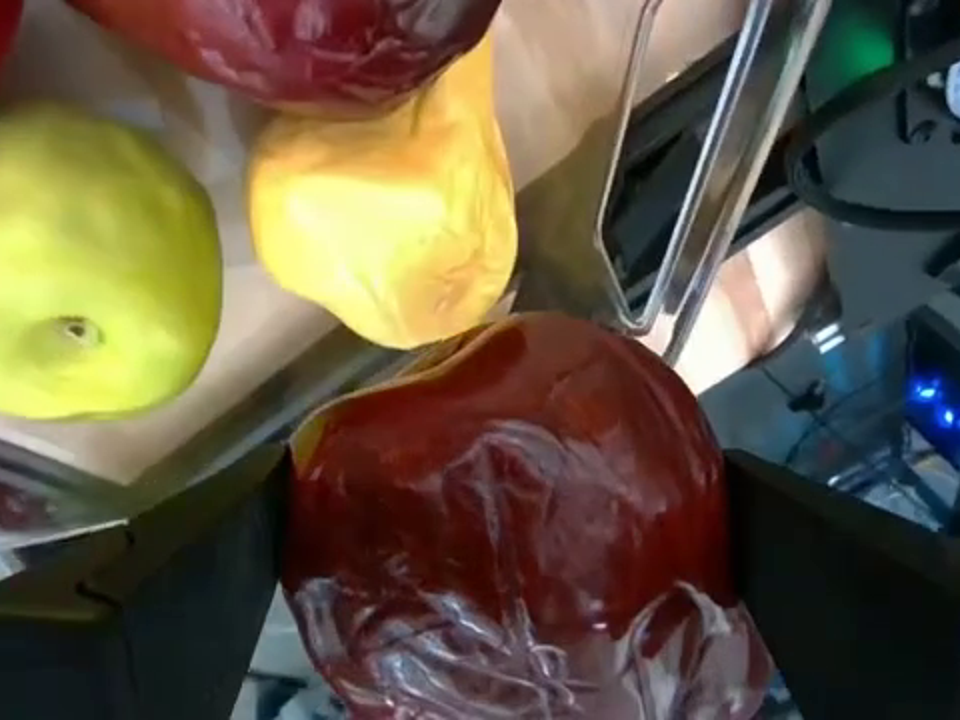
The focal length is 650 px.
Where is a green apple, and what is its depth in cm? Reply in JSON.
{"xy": [53, 271], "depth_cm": 13.1}
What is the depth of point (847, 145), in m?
0.23
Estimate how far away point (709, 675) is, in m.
0.09
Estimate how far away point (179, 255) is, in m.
0.15
